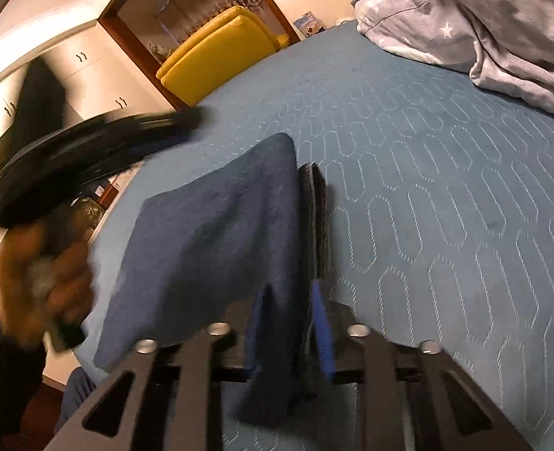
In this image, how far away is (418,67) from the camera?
0.911ft

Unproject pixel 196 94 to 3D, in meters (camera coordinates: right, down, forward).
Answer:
(-0.626, -0.993, 1.547)

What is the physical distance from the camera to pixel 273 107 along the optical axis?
0.47 m

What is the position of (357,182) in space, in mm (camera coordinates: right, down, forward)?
(75, -40, 211)

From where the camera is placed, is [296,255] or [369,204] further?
[369,204]

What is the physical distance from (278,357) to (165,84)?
192.2 cm

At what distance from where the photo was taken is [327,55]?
56.6 centimetres

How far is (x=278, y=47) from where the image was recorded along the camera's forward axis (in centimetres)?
134.6

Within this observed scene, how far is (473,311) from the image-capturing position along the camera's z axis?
0.10 meters

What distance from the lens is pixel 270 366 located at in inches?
4.26

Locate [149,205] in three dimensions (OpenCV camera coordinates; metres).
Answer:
(-0.223, -0.035, 0.372)

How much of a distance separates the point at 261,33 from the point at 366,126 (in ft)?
4.91

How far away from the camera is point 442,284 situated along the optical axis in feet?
0.39

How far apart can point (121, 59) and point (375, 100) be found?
9.921 feet

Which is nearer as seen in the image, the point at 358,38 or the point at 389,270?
the point at 389,270

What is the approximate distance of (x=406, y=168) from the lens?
0.19m

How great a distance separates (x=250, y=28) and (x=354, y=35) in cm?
87.5

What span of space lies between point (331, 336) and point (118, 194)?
2253 mm

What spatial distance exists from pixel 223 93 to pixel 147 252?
1.00 metres

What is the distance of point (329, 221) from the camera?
203 millimetres

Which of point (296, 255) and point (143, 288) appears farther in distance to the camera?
point (143, 288)

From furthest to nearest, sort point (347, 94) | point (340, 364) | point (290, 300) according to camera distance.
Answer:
point (347, 94)
point (290, 300)
point (340, 364)

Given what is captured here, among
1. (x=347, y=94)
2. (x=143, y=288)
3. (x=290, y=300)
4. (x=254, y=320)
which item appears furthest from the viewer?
(x=347, y=94)
